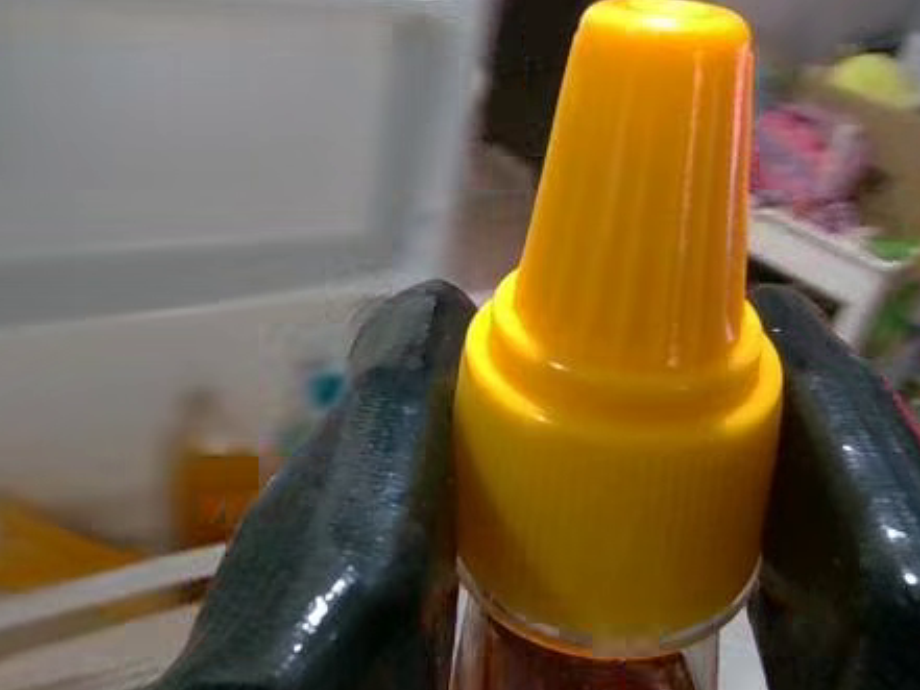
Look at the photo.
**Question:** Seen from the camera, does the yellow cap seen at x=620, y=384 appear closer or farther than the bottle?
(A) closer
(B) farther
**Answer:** A

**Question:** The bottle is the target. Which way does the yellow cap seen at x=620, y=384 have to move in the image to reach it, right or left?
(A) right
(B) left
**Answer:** B

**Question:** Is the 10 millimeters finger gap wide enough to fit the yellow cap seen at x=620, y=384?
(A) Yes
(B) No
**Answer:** B

